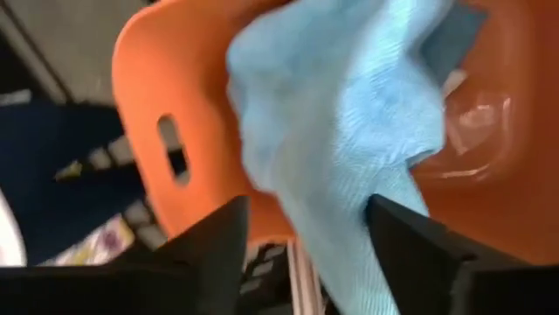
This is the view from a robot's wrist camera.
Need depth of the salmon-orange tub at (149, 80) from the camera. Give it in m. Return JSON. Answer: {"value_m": 0.198}
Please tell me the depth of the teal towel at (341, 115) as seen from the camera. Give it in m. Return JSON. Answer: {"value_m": 0.104}
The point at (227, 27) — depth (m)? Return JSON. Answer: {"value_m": 0.196}
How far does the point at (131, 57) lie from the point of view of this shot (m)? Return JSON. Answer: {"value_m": 0.184}
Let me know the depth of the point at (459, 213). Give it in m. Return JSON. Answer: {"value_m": 0.195}
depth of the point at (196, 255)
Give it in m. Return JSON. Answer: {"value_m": 0.062}
